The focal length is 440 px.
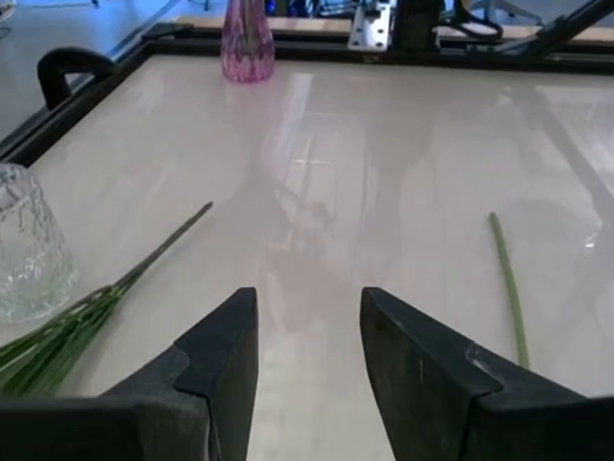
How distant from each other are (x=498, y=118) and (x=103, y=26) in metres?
3.63

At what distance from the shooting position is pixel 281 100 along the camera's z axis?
1.676 ft

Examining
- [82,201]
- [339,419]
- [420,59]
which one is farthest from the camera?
[420,59]

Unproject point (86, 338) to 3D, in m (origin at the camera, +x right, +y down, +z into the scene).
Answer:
(-0.131, 0.064, 0.251)

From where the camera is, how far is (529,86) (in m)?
0.54

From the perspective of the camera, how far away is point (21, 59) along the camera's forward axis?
2.81 metres

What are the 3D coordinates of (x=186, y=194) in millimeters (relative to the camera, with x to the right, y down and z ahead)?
(-104, -30, 373)

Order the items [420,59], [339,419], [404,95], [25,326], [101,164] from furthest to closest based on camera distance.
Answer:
[420,59], [404,95], [101,164], [25,326], [339,419]

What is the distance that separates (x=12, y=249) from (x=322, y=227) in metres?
0.21

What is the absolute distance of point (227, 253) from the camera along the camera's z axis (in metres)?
0.32

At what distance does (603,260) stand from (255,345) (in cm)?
32.0

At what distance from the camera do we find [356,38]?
604 millimetres

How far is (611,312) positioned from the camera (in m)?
0.29

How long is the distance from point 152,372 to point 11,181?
23.3cm

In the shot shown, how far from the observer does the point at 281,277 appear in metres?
0.31

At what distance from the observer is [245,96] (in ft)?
1.70

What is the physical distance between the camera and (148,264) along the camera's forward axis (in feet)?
0.99

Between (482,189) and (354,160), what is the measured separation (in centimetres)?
11.2

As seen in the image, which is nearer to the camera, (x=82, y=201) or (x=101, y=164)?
(x=82, y=201)

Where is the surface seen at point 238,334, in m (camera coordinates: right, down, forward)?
(-0.012, 0.018, 0.078)

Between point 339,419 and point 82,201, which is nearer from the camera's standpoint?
point 339,419

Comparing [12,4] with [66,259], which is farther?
[12,4]

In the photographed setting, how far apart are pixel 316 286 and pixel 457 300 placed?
9.1cm
